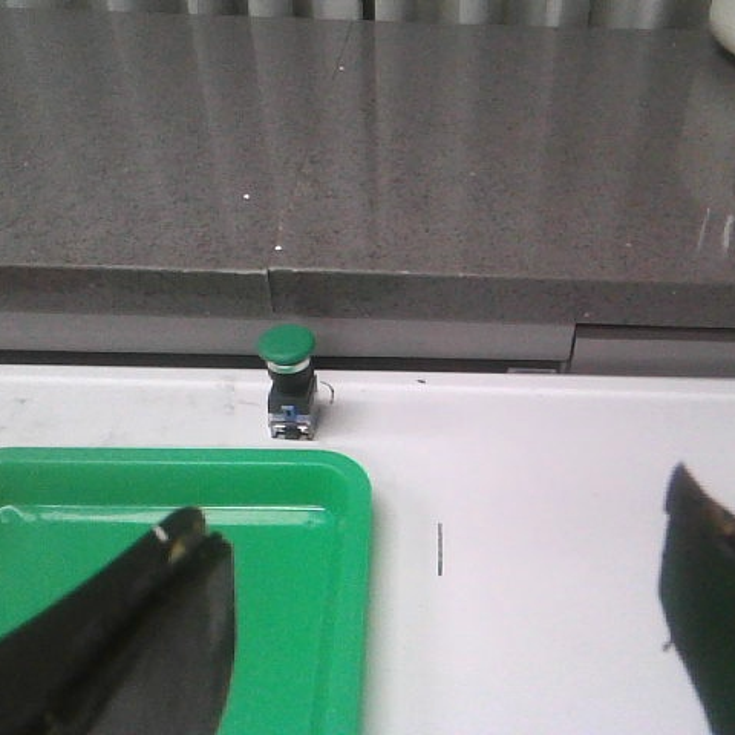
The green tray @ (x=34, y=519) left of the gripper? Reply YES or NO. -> YES
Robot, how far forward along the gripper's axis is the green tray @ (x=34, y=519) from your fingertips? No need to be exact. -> 30 centimeters.
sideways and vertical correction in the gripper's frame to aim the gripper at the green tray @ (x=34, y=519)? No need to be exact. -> Left: 25 centimeters and down: 19 centimeters.
